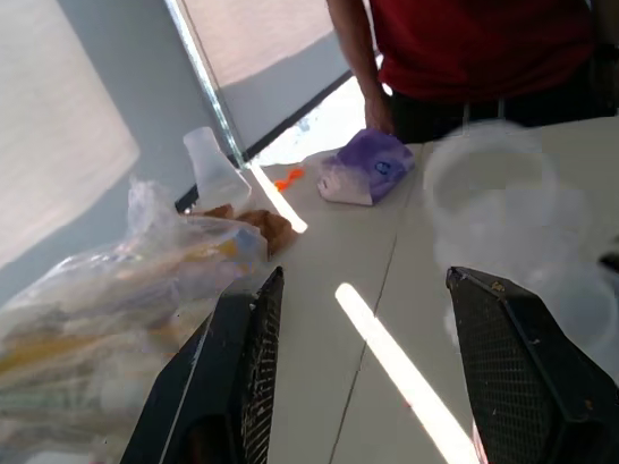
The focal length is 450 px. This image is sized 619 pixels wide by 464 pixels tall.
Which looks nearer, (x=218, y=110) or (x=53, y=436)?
(x=53, y=436)

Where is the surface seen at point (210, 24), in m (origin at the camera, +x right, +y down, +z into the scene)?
(-0.235, -0.494, 1.078)

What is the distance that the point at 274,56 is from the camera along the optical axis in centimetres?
127.4

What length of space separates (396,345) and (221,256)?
0.200 metres

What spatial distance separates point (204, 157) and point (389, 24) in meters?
0.425

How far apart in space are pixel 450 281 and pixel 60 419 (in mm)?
410

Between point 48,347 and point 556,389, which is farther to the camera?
point 48,347

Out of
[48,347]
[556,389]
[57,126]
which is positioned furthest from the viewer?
[57,126]

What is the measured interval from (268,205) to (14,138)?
0.415 meters

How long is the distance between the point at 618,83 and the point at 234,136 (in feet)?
2.792

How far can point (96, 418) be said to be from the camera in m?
0.382

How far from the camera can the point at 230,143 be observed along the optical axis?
3.751 feet

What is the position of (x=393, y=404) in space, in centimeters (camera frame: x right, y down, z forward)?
(6.7, 13.7, 35.0)

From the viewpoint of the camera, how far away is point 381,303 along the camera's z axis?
45.0 cm

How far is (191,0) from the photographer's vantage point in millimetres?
1030

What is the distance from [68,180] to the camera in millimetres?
784

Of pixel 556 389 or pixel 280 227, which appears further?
pixel 280 227

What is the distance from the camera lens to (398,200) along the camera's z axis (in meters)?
0.603

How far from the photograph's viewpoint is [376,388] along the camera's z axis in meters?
0.368

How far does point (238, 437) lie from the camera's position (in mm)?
62

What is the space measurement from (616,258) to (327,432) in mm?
257

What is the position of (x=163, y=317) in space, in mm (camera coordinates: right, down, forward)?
(-145, 85, 448)

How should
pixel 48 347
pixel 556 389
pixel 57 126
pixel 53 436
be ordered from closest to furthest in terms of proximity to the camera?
pixel 556 389 < pixel 53 436 < pixel 48 347 < pixel 57 126
